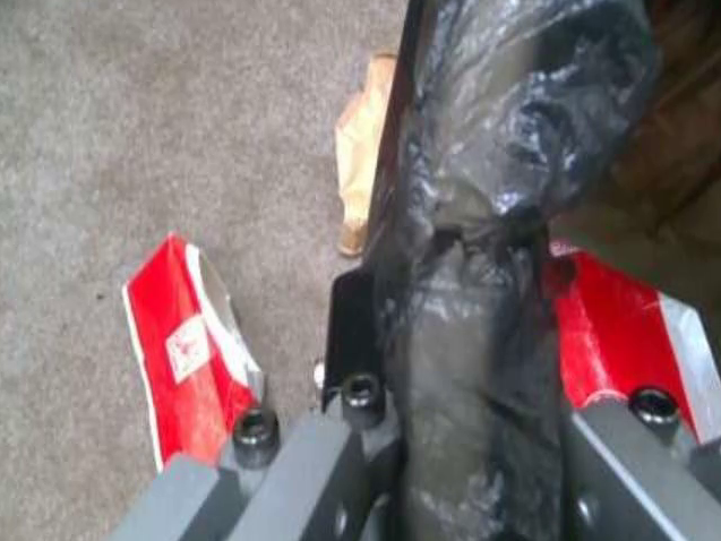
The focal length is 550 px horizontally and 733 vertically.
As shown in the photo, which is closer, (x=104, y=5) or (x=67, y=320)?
(x=67, y=320)

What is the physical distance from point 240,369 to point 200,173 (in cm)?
20.0

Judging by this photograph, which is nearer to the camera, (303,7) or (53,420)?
(53,420)

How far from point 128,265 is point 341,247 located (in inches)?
7.15

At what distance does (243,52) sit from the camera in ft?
2.011

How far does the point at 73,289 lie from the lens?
0.457 meters

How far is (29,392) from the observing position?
415mm

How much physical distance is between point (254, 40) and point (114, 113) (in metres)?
0.163

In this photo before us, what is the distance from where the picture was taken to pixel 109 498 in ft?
1.302

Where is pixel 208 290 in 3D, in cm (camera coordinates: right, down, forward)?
(-11.0, 1.1, 41.3)

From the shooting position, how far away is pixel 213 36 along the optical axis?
24.37 inches

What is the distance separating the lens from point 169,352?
0.416 meters

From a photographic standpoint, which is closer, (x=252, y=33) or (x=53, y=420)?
(x=53, y=420)

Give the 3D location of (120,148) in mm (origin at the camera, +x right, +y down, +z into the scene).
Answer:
(-228, -87, 533)

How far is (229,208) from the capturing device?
0.514 m

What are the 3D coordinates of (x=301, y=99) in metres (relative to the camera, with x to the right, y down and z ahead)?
(-0.061, -0.137, 0.590)

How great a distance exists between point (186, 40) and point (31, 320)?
11.34 inches

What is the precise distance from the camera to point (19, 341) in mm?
429

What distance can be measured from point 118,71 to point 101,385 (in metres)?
0.272

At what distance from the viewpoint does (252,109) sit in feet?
1.891

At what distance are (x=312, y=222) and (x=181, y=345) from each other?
15.2 cm
